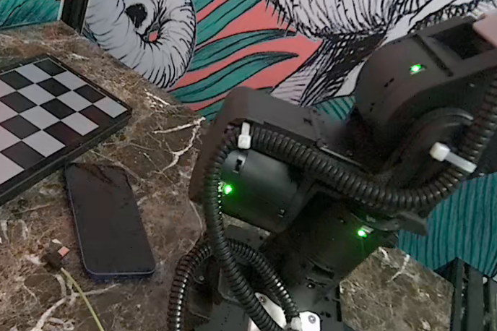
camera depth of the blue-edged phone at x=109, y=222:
19 in
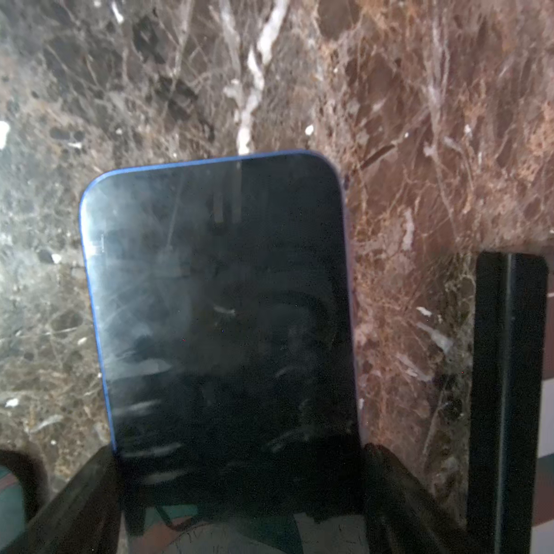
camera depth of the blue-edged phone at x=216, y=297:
3 in
